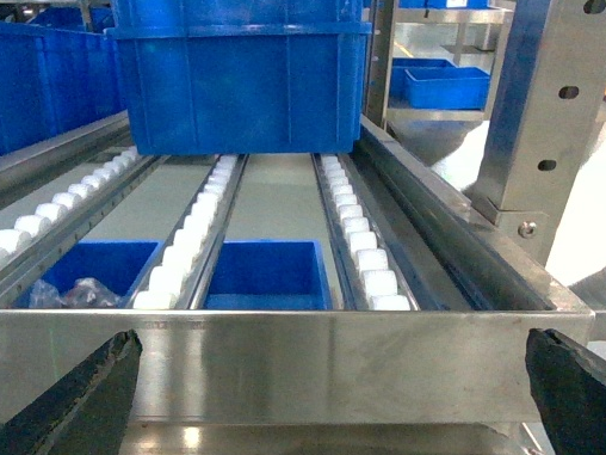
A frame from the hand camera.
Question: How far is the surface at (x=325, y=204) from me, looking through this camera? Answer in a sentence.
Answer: It's about 53.5 centimetres away.

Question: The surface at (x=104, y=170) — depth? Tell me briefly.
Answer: 59.3 centimetres.

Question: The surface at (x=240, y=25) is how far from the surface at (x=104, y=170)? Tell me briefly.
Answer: Estimated: 25.0 centimetres.

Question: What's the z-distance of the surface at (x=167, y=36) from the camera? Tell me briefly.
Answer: Looks like 61.1 centimetres.

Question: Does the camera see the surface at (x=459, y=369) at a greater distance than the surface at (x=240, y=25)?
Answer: Nope

